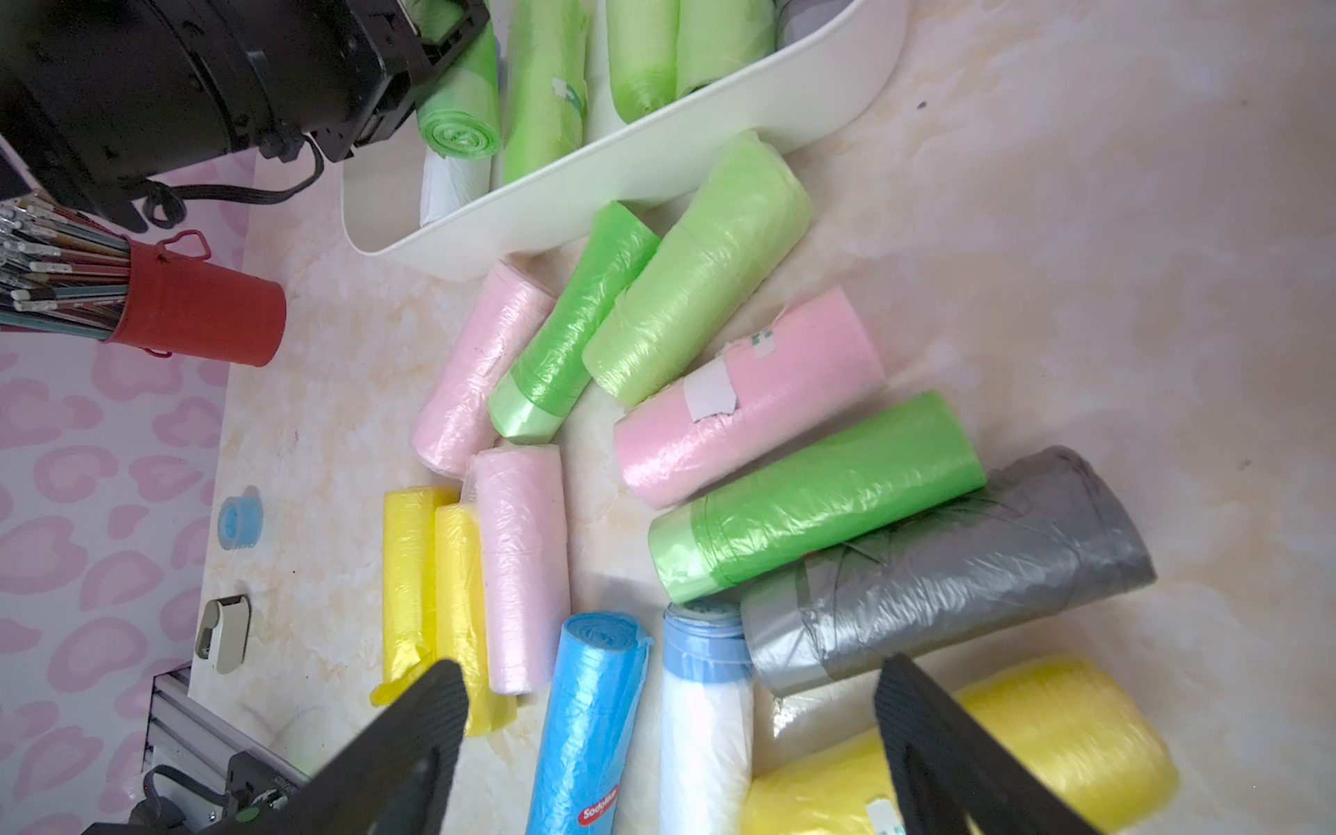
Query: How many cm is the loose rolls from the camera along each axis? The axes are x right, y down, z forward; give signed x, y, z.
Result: (6.7, 3.2, 20.3)
